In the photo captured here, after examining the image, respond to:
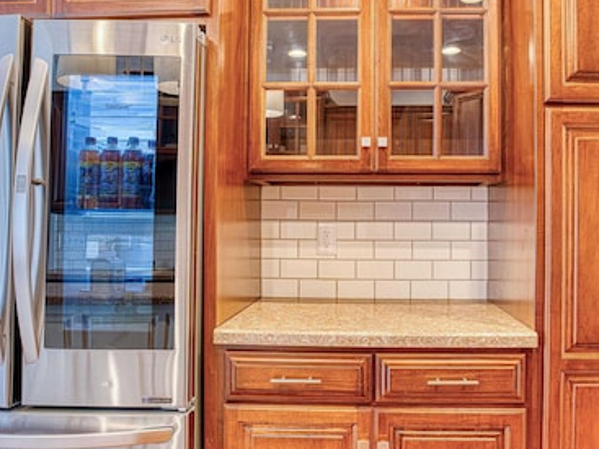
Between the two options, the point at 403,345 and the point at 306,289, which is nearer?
the point at 403,345

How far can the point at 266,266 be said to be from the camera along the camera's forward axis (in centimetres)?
228

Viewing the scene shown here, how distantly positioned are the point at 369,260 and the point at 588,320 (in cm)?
92

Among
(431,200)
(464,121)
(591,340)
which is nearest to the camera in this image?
(591,340)

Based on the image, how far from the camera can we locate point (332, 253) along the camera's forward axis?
2.24 metres

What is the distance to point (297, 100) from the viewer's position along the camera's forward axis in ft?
6.36

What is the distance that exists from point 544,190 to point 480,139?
0.39m

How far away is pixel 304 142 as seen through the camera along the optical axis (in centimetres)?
193

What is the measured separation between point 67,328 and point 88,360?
103 mm

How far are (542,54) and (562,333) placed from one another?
2.66ft

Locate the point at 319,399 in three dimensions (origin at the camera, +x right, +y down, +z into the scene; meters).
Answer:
(0.06, 0.51, 1.59)

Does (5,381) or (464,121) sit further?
(464,121)

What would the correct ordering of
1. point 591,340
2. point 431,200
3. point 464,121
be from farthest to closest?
1. point 431,200
2. point 464,121
3. point 591,340

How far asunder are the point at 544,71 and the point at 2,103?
4.93 feet

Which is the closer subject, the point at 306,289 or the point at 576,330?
the point at 576,330

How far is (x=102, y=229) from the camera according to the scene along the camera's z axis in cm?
157

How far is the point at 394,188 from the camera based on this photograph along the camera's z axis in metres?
2.21

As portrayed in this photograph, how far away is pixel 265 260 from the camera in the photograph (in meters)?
2.28

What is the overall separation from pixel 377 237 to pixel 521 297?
2.26ft

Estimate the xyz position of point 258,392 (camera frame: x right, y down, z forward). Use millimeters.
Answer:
(-113, 488, 1611)

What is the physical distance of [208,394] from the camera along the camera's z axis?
5.29ft

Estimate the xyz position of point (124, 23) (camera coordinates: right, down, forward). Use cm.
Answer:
(-47, -55, 155)

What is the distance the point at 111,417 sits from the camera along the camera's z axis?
1547 millimetres
